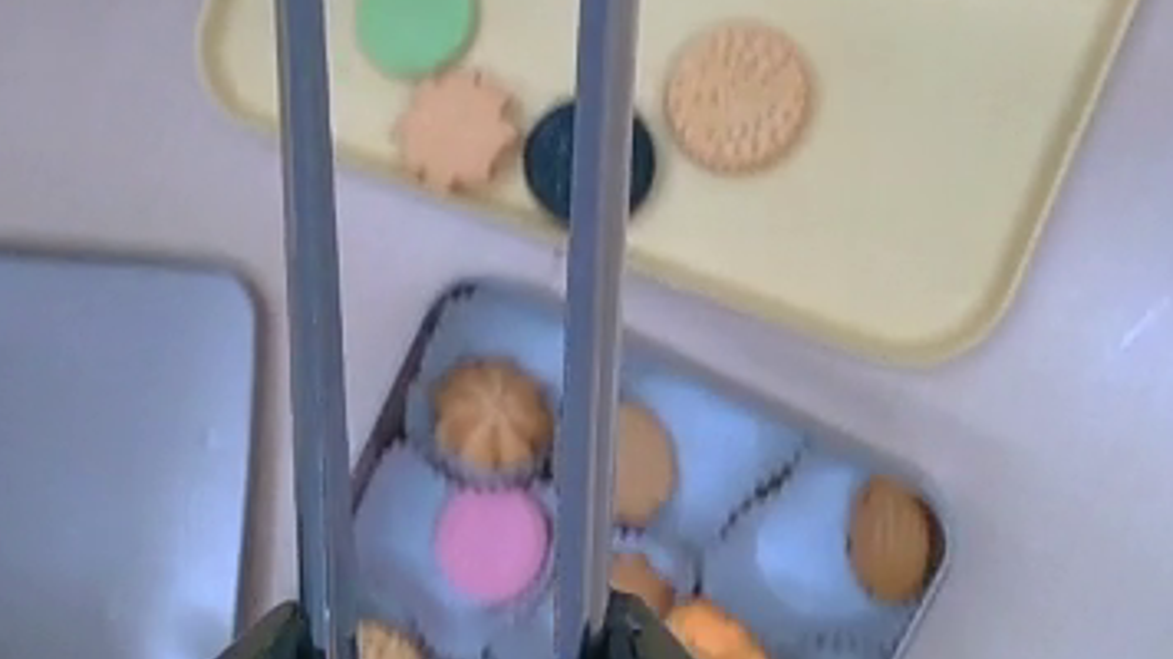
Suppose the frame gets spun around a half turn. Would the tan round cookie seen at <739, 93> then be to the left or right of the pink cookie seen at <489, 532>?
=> left
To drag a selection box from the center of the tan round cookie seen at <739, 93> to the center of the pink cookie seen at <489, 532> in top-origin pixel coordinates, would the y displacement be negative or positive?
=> positive
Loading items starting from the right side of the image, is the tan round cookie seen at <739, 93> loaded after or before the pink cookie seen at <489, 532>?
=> before
